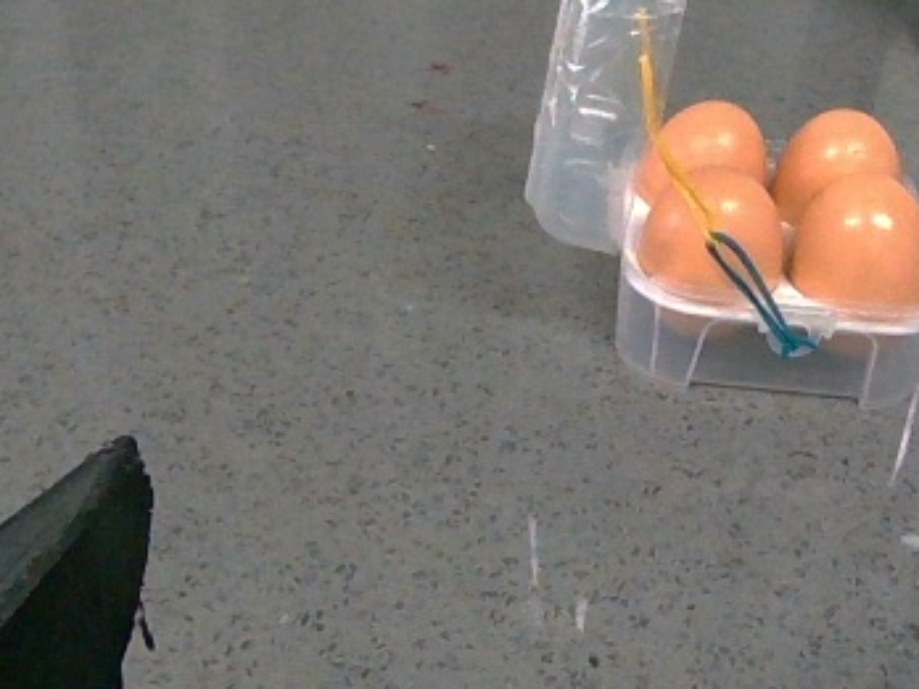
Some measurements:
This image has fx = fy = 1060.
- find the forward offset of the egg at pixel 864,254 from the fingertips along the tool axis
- 18.1 centimetres
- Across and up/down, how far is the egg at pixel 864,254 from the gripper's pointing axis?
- 9.9 centimetres right, then 7.9 centimetres down
